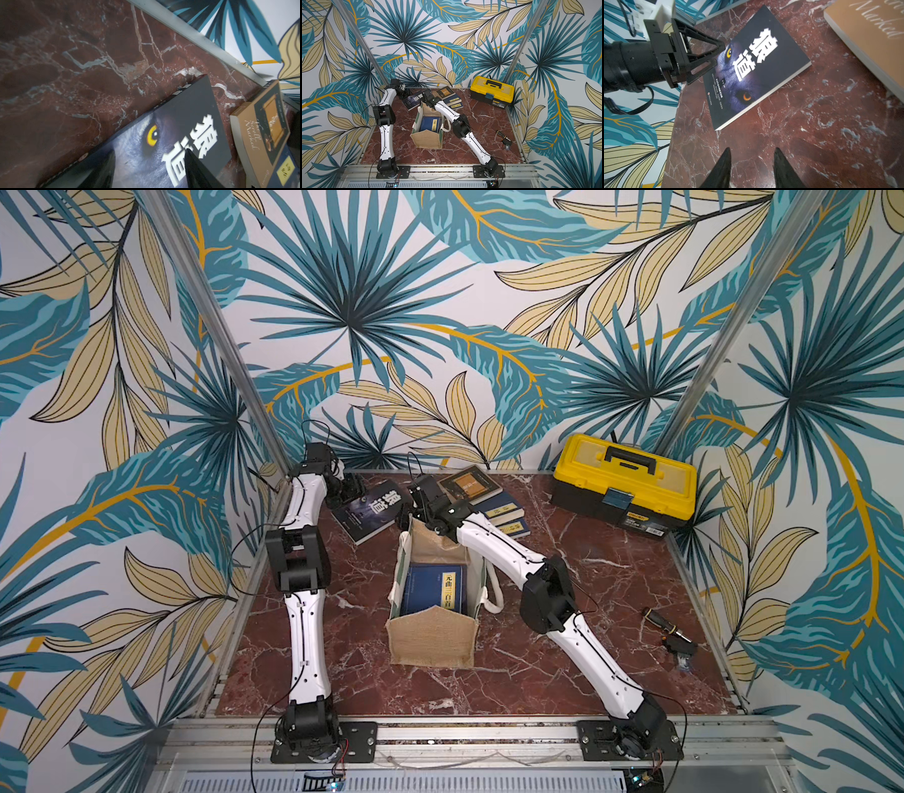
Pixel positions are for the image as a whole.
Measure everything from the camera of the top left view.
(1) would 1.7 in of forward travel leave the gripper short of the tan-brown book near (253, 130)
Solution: yes
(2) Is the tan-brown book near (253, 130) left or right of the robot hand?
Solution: Looks like right.
